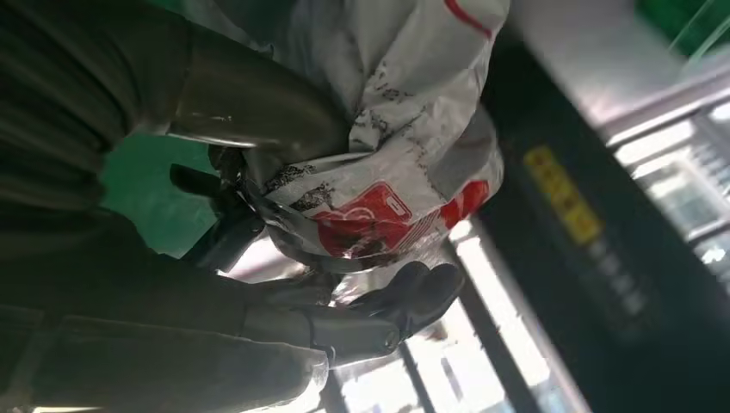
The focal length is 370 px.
How far back from the lens is the spot at (526, 76)? Report lengths in mm.
Depth: 353 mm.
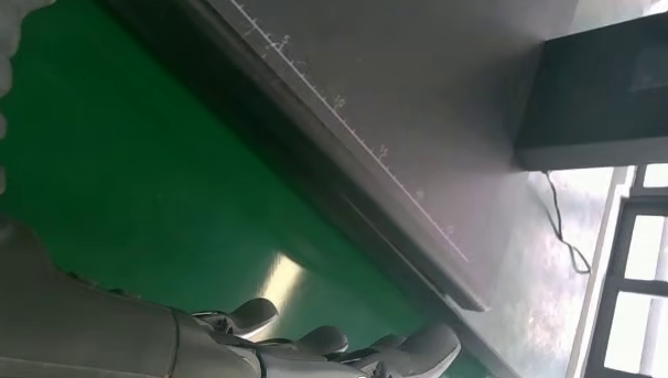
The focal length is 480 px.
How far back from the lens is the spot at (423, 311)? Report lengths in mm.
Depth: 500 mm.
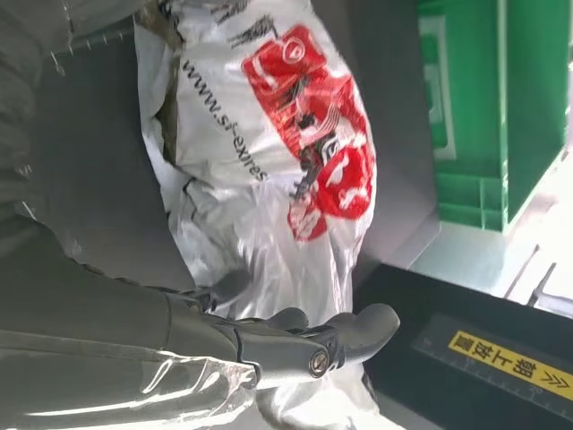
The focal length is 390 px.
How far back from the lens is the spot at (132, 98)? Report lengths in mm.
Depth: 243 mm.
